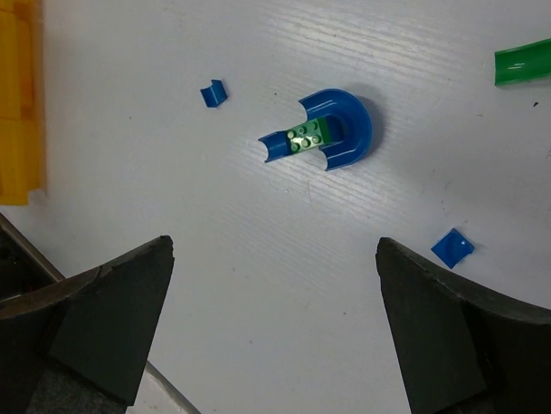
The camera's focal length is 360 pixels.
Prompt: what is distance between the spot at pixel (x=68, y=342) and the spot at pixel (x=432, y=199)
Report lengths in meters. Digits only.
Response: 0.187

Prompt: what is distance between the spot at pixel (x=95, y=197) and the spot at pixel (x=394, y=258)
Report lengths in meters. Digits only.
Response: 0.401

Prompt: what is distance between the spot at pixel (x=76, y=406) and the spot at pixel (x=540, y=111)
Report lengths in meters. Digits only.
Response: 0.214

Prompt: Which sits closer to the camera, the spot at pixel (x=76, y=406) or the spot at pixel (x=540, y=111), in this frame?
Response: spot at pixel (x=76, y=406)

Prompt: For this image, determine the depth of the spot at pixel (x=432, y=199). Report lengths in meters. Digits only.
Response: 0.203

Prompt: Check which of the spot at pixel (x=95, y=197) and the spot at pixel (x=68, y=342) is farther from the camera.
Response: spot at pixel (x=95, y=197)

